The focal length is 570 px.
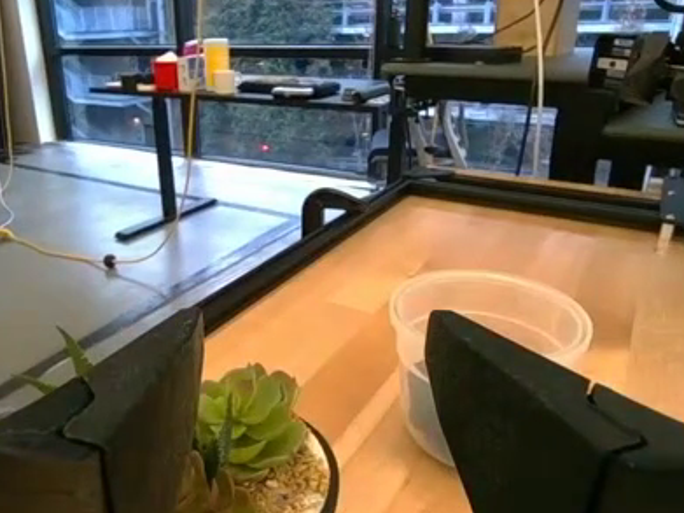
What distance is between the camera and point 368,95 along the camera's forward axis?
1965 millimetres

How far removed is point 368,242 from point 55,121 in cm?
419.1

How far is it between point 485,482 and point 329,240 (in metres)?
0.549

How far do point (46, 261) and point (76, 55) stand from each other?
7.208ft

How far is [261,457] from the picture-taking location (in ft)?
0.749

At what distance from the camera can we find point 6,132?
365.9 centimetres

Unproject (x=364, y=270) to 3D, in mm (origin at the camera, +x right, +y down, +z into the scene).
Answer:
(21, 14, 587)

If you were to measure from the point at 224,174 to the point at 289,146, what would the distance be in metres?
0.523

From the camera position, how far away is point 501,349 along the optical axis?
0.298 feet

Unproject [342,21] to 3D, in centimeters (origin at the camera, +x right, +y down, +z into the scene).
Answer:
(-0.5, -137.5, 329.7)

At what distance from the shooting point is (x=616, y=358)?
0.455m

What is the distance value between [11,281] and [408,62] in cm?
195.6

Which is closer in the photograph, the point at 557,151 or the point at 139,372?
the point at 139,372

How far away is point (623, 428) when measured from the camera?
0.068 meters

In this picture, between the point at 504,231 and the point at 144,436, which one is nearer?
the point at 144,436

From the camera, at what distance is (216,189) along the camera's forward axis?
347.7 cm

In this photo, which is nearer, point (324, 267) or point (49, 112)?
point (324, 267)

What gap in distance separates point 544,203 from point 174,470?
2.412ft

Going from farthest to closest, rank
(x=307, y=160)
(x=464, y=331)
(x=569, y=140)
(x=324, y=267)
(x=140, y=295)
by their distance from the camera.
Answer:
(x=307, y=160) > (x=140, y=295) > (x=569, y=140) > (x=324, y=267) > (x=464, y=331)

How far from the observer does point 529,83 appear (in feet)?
3.312

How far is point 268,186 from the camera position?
358.5 cm

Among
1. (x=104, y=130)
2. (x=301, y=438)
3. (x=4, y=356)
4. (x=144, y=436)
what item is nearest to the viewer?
(x=144, y=436)

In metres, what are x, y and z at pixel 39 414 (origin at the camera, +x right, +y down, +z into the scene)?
(-0.035, 0.018, 0.063)
